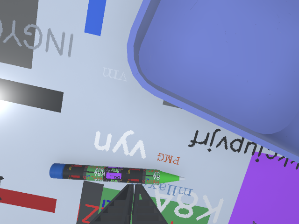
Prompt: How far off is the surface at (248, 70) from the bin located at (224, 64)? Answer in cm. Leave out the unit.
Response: 2.1

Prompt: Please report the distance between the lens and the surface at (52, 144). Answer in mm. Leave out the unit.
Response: 177

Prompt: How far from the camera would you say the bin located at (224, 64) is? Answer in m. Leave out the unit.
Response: 0.161

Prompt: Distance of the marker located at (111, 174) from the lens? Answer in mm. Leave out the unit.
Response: 170

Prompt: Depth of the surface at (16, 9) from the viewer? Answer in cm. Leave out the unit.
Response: 15.5

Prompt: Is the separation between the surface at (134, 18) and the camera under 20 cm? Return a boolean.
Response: true

